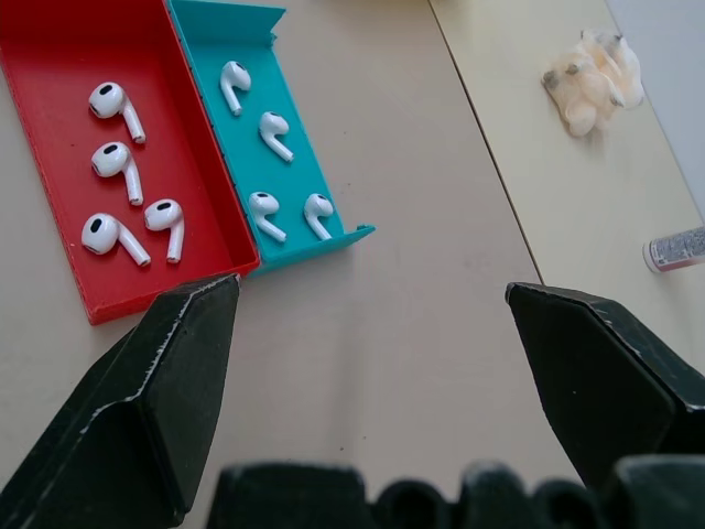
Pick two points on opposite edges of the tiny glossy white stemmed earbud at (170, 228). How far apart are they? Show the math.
Actual size ≈ 2.4 cm
Endpoints: (155, 203), (182, 247)
Size in the image = √((182 − 155)² + (247 − 203)²) = 52 px
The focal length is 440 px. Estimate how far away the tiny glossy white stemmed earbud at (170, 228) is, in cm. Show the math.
Depth = focal length × actual size / size in the image = 440 × 2.4 / 52 = 20.3 cm
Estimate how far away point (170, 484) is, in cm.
6.4
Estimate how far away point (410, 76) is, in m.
0.354
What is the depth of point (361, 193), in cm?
28.8
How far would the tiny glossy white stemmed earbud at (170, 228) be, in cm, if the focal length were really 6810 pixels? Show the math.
Depth = focal length × actual size / size in the image = 6810 × 2.4 / 52 = 314.3 cm
